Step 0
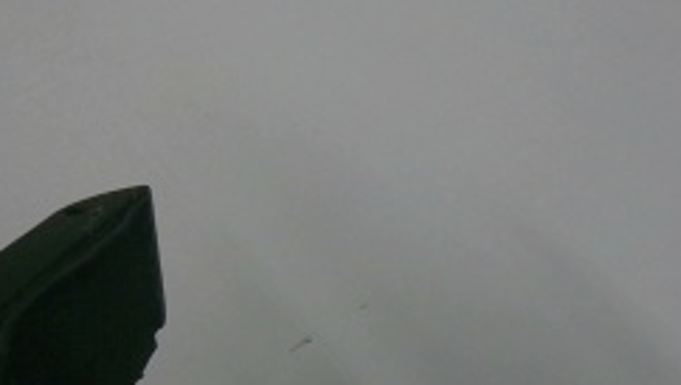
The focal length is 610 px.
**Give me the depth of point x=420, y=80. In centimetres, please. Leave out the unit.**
21.7

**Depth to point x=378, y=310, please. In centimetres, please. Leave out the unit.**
16.7

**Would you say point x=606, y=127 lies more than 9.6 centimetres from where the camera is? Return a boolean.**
true

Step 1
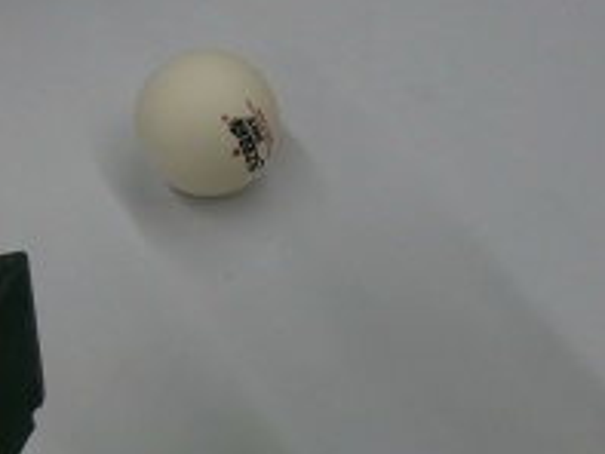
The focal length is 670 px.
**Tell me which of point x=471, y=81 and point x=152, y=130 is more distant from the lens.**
point x=471, y=81

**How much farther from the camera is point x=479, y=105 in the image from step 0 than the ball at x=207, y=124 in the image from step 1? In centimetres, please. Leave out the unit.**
4.4

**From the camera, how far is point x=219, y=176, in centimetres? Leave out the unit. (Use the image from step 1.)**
17.4

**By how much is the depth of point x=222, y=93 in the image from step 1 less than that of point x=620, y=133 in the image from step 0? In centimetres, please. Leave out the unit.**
3.9

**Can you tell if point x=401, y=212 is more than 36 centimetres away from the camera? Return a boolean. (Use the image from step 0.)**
false

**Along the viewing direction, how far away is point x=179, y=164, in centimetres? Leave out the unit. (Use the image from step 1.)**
17.4

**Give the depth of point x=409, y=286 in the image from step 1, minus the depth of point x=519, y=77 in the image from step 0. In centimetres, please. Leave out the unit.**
-3.3

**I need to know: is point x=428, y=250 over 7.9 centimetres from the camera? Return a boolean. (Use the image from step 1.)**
true

